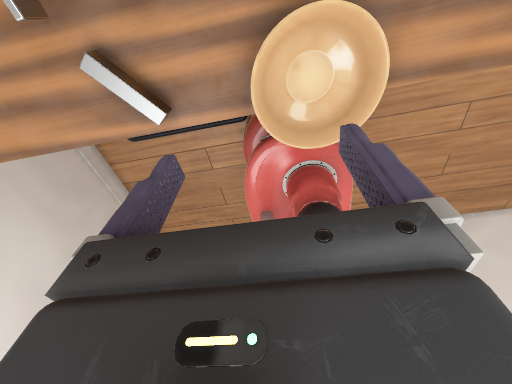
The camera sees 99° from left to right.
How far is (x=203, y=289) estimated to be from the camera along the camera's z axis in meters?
0.055

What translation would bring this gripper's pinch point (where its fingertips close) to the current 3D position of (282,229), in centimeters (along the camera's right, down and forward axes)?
(0.8, 3.8, -8.6)

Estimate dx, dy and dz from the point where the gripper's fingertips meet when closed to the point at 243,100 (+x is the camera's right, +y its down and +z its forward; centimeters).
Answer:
(-1.5, -8.2, 10.8)

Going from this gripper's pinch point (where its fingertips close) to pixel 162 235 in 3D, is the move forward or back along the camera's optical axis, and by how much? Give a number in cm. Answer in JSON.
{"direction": "back", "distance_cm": 7.9}

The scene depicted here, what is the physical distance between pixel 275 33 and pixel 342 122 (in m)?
0.113

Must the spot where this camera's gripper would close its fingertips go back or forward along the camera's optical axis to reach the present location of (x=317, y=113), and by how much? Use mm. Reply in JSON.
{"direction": "forward", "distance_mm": 103}

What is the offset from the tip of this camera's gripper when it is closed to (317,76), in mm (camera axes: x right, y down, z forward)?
(66, -97, 85)

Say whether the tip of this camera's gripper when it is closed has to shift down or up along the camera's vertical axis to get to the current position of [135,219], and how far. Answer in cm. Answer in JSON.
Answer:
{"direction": "down", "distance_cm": 4.0}

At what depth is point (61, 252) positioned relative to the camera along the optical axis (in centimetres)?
88.5

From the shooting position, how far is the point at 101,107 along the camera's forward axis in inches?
10.51

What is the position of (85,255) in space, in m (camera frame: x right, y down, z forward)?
(-0.056, 0.021, 0.072)

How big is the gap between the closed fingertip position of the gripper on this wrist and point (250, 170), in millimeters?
516

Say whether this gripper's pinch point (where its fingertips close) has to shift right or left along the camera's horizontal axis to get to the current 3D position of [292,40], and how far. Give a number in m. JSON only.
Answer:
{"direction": "right", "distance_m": 0.035}

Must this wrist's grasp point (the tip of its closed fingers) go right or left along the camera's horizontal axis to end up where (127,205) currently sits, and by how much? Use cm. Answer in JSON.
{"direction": "left", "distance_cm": 6.6}

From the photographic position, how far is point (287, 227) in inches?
2.52

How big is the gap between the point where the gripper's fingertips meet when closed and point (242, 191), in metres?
1.129

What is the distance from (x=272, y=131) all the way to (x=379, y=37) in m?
0.116

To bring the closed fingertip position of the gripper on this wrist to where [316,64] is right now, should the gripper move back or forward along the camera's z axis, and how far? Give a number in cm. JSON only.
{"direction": "forward", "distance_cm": 7.8}

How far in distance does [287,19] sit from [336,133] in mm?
116

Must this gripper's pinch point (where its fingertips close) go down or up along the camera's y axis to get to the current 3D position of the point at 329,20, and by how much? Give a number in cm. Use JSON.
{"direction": "up", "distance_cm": 12.4}
